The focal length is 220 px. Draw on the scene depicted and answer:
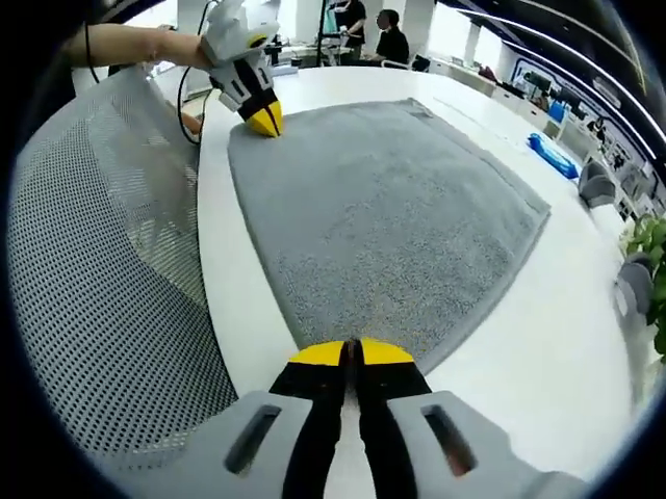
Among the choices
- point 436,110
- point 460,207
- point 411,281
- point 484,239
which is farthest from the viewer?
point 436,110

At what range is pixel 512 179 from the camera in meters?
0.25

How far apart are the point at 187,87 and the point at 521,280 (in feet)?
9.64

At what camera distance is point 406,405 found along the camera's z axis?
0.05 m

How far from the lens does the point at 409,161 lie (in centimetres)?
24.2

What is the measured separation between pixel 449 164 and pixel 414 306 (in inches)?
7.84

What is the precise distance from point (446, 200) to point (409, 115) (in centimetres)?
23.3

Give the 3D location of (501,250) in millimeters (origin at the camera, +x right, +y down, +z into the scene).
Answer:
(148, 7, 171)

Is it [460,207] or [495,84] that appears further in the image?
[495,84]

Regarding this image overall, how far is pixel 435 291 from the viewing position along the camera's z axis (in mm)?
146

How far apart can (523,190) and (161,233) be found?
439 millimetres

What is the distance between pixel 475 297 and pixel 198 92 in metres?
2.91

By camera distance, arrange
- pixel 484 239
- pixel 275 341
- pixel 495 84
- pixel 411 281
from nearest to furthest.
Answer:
pixel 275 341, pixel 411 281, pixel 484 239, pixel 495 84

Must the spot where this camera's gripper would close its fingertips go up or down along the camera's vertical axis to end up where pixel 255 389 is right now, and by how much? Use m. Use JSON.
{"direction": "down", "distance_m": 0.033}

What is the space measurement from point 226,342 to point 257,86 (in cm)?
28.7

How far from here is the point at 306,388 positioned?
64 millimetres

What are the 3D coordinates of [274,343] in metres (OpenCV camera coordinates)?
(-0.044, 0.063, 0.121)

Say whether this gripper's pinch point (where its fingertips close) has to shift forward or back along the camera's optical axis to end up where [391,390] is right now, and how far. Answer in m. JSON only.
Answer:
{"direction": "back", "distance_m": 0.065}

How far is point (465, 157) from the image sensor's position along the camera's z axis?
0.27 m

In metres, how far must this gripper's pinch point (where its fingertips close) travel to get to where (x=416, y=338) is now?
0.04

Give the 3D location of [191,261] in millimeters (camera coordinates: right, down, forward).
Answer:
(-126, 16, 149)

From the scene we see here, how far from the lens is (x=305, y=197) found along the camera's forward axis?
0.641 feet

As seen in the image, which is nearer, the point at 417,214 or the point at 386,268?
the point at 386,268

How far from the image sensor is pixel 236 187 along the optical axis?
0.668 ft

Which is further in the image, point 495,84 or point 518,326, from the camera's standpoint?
point 495,84

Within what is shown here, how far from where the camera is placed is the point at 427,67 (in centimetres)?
239.7

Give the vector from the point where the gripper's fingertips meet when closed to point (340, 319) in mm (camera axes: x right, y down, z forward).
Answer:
(-14, -6, 6)
